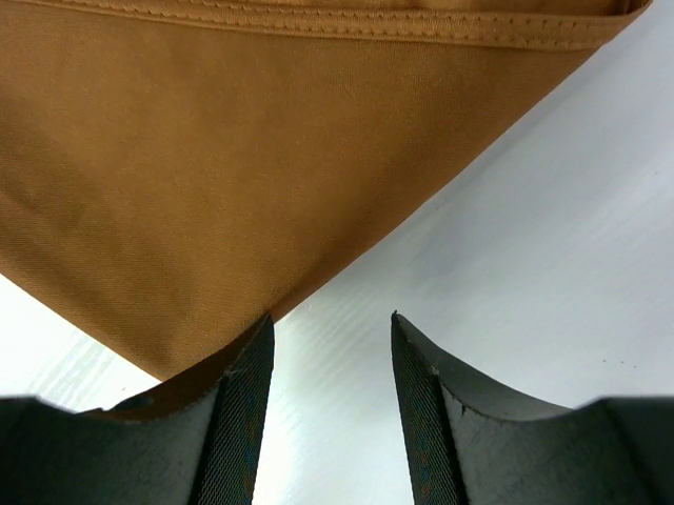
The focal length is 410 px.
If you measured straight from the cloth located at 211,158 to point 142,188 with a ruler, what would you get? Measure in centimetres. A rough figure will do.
around 3 centimetres
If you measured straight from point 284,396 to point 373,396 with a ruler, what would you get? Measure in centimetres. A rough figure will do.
around 4 centimetres
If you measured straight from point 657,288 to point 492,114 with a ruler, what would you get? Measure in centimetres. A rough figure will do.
around 10 centimetres
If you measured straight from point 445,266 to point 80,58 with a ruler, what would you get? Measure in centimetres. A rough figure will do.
around 14 centimetres
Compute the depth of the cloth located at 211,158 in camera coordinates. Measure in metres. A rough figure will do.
around 0.14 metres
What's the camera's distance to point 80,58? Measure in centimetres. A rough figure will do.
around 13 centimetres
